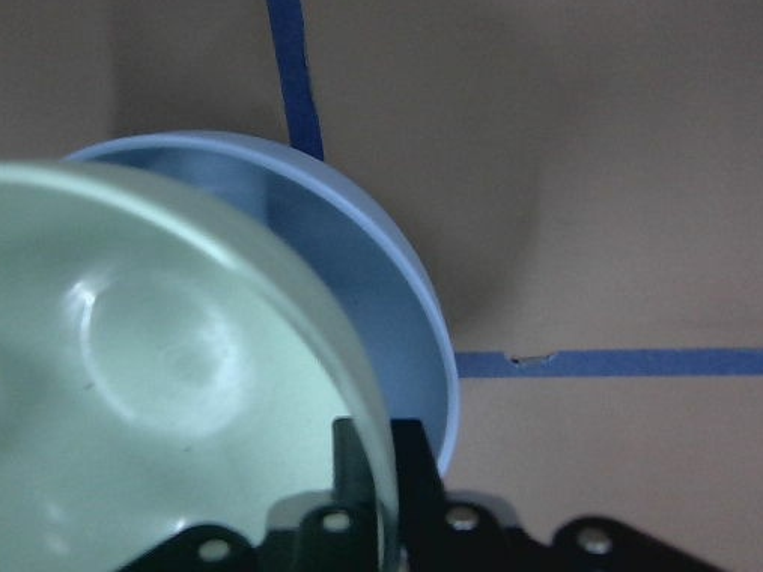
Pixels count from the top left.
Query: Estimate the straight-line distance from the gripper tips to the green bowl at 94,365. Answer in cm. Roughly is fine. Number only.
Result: 9
